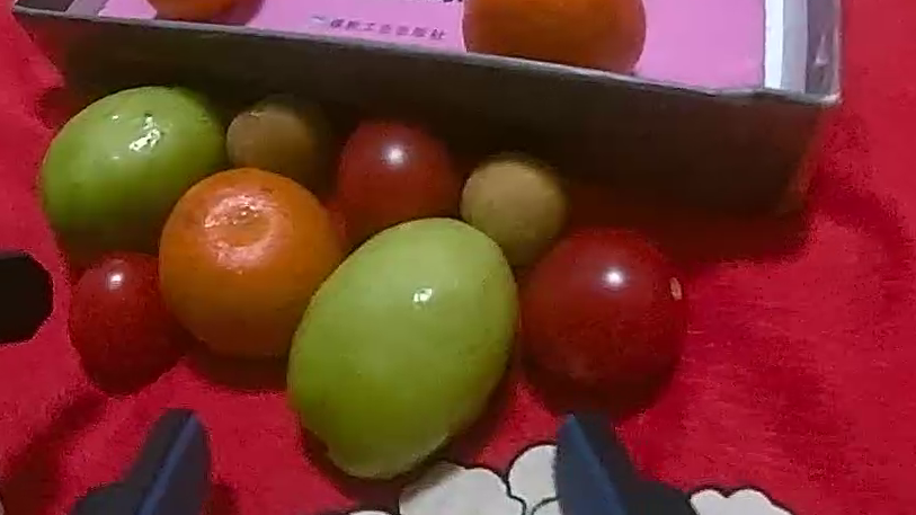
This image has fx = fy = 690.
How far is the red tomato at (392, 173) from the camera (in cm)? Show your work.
Physical size ~ 2.6 cm
Edges: (336, 189), (451, 157)
Size in the image = sqrt((451 - 336)**2 + (189 - 157)**2) = 119 px
Depth = focal length * physical size / size in the image = 690 * 2.6 / 119 = 15.1 cm
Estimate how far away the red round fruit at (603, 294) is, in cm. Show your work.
Physical size ~ 3.1 cm
Edges: (603, 229), (603, 391)
Size in the image = 391 - 229 = 162 px
Depth = focal length * physical size / size in the image = 690 * 3.1 / 162 = 13.2 cm
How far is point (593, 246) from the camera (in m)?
0.127
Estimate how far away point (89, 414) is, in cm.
15.2
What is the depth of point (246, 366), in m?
0.151
